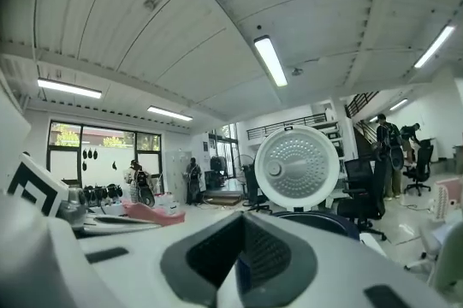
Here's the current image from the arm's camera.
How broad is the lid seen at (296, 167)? 27.4 cm.
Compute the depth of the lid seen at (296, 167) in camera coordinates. 40.1 cm.
